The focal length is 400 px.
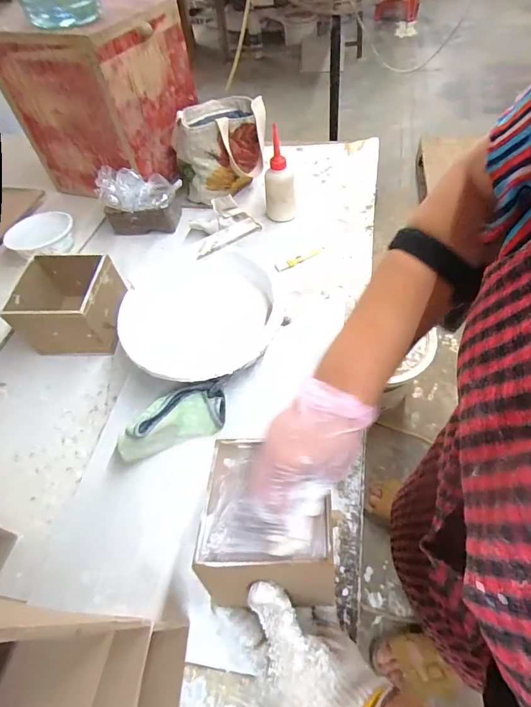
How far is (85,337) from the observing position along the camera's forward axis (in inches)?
23.10

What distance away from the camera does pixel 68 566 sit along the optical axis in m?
0.478

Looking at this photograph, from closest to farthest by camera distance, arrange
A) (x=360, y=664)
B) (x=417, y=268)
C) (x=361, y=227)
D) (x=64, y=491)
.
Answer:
1. (x=417, y=268)
2. (x=360, y=664)
3. (x=64, y=491)
4. (x=361, y=227)

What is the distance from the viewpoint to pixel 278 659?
329mm

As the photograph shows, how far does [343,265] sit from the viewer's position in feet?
2.173

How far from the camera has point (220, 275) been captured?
576mm

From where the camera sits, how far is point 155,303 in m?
0.553

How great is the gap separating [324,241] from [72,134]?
0.512 meters

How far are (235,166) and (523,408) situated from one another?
2.362ft

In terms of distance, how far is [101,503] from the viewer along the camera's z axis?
1.693 feet

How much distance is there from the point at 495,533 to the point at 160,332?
43.7 centimetres

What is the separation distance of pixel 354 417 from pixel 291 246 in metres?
0.470

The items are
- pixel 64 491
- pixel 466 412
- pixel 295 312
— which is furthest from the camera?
pixel 295 312

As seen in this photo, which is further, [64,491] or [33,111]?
[33,111]

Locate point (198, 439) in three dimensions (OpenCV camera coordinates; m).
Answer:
(-0.083, 0.106, 0.529)

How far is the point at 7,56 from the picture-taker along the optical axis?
0.633 meters

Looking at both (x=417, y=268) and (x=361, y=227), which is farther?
(x=361, y=227)

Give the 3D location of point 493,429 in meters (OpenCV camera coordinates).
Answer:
(0.112, 0.036, 0.191)

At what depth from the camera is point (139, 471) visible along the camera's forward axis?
1.733ft

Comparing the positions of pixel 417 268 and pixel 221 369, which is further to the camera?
pixel 221 369

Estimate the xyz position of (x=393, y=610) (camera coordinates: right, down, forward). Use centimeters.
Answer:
(30.8, 60.0, 99.3)

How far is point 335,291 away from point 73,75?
1.828 ft

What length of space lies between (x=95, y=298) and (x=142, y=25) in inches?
18.89
